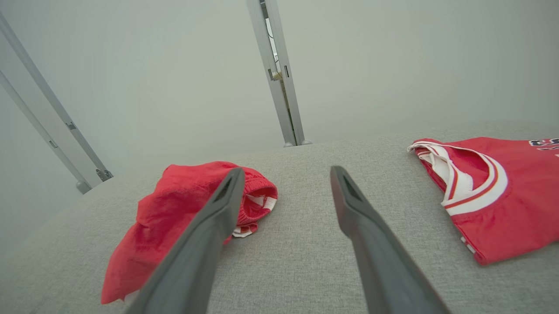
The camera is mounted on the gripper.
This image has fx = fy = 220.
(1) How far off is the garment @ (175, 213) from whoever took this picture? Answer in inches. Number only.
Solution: 8
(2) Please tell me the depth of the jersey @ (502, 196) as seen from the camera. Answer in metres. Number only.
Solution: 0.21
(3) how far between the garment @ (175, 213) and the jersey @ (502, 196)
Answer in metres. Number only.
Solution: 0.32
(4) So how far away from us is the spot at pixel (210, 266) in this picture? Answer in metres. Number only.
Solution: 0.07
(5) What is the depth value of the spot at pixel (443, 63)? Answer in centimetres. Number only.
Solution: 58
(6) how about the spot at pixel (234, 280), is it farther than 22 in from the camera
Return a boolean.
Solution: False
